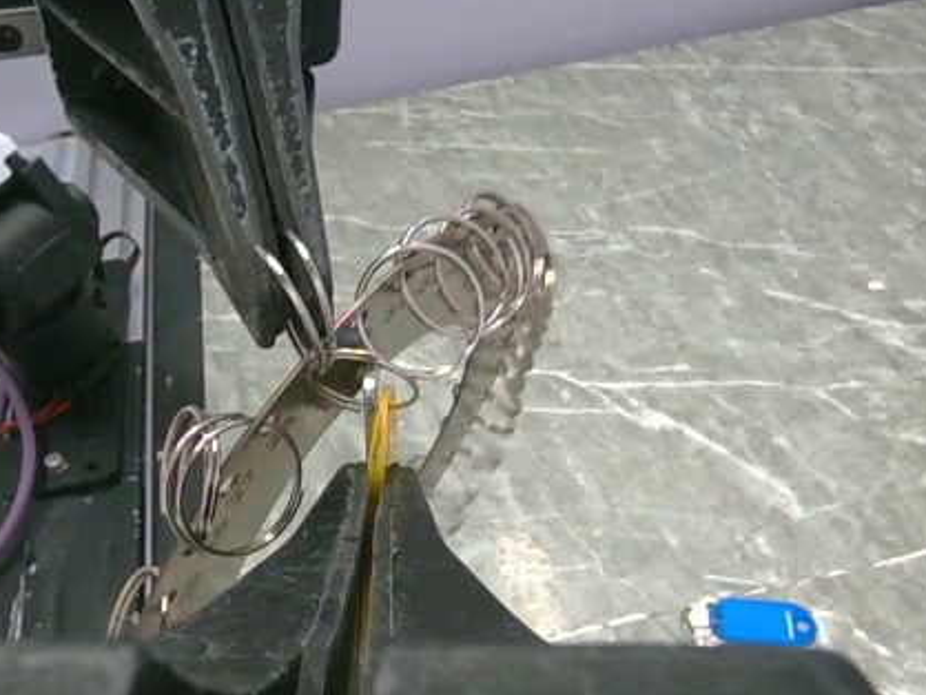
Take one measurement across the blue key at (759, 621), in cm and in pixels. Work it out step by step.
Real size ≈ 4.9 cm
Opposite edges: (711, 618), (815, 625)
Size in the image = √((815 − 711)² + (625 − 618)²) = 104 px
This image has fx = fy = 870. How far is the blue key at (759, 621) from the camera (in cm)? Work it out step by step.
Depth = focal length × real size / size in the image = 870 × 4.9 / 104 = 41.0 cm
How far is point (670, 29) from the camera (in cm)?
80.1
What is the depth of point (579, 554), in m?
0.451
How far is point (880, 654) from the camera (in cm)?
40.0
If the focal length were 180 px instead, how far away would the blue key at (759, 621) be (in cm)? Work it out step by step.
Depth = focal length × real size / size in the image = 180 × 4.9 / 104 = 8.5 cm
